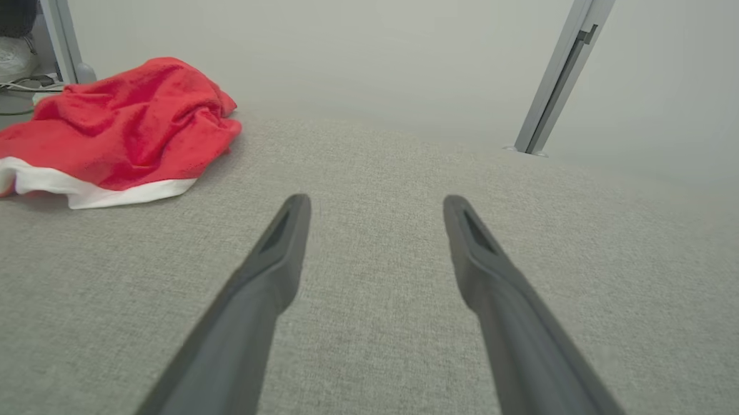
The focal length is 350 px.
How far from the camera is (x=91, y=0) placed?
0.675 metres

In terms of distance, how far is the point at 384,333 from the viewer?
20.7 cm

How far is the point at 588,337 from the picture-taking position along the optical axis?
218 mm

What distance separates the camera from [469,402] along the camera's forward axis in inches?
7.22

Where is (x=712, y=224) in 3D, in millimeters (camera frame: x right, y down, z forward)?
(366, 20, 345)

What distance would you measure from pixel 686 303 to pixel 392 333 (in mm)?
225

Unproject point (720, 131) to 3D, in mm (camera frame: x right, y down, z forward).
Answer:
(699, -150, 628)

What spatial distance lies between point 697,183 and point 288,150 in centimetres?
86.7

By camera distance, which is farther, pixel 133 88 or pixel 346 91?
pixel 346 91

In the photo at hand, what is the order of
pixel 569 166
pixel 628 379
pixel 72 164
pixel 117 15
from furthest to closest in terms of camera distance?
pixel 117 15 → pixel 569 166 → pixel 72 164 → pixel 628 379

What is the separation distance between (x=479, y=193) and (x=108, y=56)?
2.795ft

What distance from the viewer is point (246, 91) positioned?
74.4cm

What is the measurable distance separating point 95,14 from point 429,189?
0.813 meters

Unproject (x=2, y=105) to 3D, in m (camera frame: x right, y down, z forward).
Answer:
(-1.164, -0.322, 1.082)

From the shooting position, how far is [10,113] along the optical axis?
1.062 metres

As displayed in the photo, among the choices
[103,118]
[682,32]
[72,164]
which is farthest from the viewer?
[682,32]

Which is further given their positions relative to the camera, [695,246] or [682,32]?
[682,32]

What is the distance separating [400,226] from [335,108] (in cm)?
51.6

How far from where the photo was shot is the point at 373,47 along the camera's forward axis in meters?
0.645

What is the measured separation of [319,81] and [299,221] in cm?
67.0

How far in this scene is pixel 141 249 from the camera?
23.6 cm

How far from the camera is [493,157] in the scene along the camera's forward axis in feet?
1.331

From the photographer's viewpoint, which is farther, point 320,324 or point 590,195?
point 590,195
